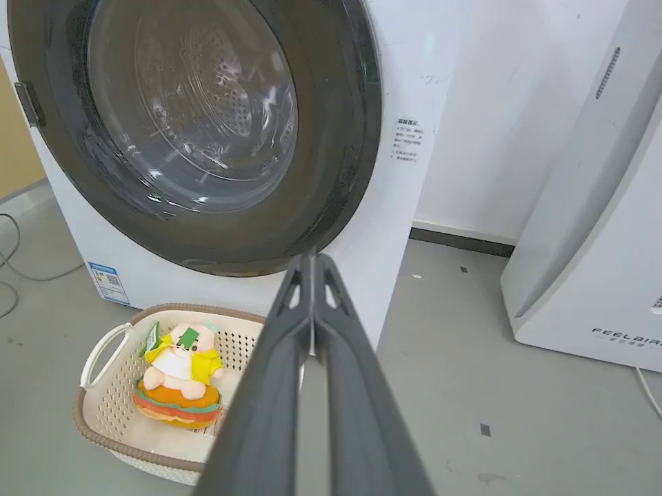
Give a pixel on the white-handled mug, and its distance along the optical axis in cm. No white-handled mug in view.
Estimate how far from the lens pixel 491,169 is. About 87.5cm.
